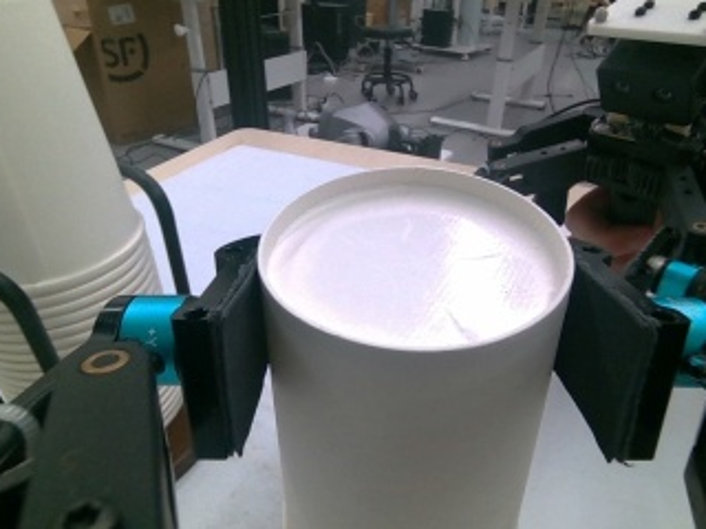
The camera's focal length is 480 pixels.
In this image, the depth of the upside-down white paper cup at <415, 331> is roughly 0.078 m.
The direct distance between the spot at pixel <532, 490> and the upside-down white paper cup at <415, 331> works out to 0.193 m.
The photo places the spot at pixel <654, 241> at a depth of 0.186 m.
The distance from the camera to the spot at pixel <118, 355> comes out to 0.071 m.
